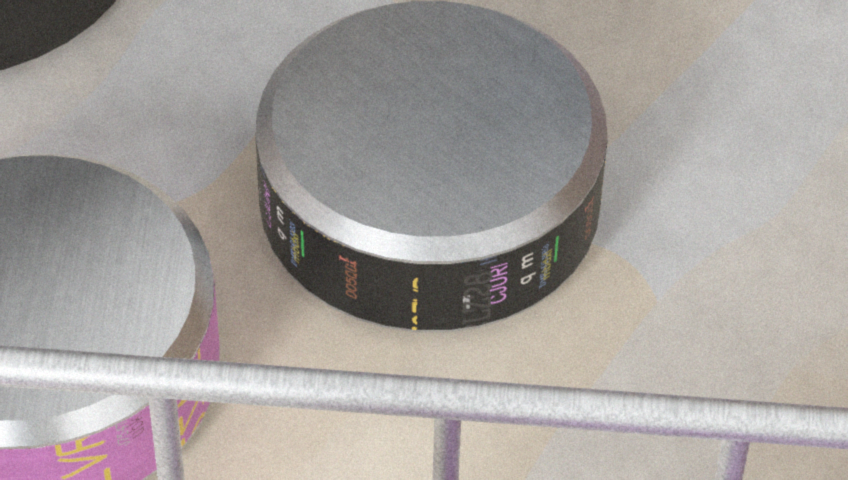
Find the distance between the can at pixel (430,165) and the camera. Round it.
The distance between the lens and the can at pixel (430,165) is 59 cm.
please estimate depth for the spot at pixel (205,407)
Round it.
The distance from the camera to the spot at pixel (205,407) is 58 cm.
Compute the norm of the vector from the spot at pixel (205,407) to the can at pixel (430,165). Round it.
Straight-line distance, the spot at pixel (205,407) to the can at pixel (430,165): 8 cm.
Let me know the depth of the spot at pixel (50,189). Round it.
The spot at pixel (50,189) appears at a camera distance of 58 cm.
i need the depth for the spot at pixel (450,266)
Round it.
The spot at pixel (450,266) is at a depth of 58 cm.
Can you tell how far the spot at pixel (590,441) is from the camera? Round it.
The distance from the camera to the spot at pixel (590,441) comes out to 58 cm.
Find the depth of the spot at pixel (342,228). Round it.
The depth of the spot at pixel (342,228) is 58 cm.
